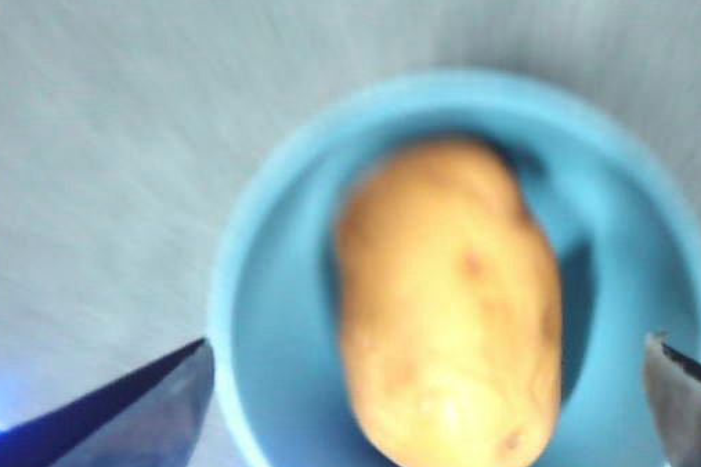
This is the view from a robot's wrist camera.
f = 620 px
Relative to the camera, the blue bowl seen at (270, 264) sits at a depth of 172 millimeters.
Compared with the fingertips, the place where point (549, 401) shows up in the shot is lower.
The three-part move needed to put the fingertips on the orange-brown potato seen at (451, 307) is 3 millimeters to the right, 4 millimeters up and 14 millimeters forward.
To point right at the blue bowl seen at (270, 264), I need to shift 46 millimeters to the left and 3 millimeters up.
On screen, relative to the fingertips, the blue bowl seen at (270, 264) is higher.
